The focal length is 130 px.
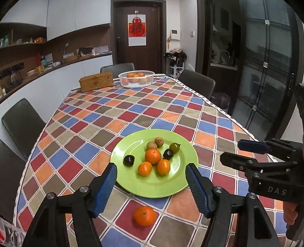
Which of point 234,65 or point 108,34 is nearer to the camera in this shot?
point 108,34

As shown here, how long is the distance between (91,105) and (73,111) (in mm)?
103

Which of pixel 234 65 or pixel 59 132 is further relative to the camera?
pixel 234 65

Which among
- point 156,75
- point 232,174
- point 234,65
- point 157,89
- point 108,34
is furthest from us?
point 234,65

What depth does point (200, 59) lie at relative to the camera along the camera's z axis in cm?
165.8

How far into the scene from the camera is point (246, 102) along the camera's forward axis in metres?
1.118

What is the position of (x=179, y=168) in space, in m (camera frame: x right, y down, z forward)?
(0.066, 0.108, 0.286)

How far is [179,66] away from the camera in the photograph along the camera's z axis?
201.3 centimetres

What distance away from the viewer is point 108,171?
0.103m

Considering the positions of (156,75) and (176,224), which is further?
(156,75)

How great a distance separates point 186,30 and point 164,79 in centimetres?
153.5

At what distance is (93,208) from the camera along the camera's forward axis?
0.061 m

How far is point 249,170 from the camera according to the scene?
0.094 metres

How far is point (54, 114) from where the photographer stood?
0.553 m

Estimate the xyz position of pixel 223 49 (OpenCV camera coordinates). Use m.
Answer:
(1.643, -1.742, 2.167)

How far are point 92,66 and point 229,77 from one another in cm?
248.9

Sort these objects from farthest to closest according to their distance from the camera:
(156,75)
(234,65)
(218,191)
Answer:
(234,65) → (156,75) → (218,191)

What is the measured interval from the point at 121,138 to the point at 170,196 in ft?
0.764

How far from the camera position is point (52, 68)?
1288 mm

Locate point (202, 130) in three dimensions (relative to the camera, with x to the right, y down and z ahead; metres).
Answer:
(0.181, 0.022, 0.421)

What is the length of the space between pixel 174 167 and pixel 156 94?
1.582 ft

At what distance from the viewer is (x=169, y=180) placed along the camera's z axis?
255 mm

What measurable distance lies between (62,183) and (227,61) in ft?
11.020
